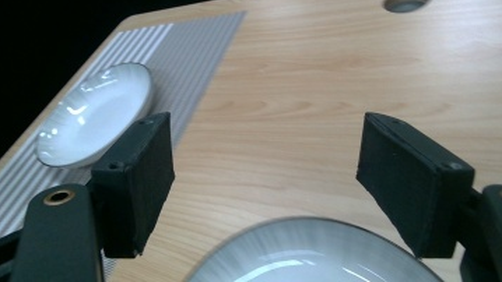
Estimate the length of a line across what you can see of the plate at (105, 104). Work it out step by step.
Real size ~ 17.9 cm
Edges: (44, 162), (146, 67)
Size in pixels = sqrt((146 - 44)**2 + (162 - 67)**2) = 139 px
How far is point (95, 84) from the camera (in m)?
0.467
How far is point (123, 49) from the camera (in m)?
0.571
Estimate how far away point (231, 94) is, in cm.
36.7
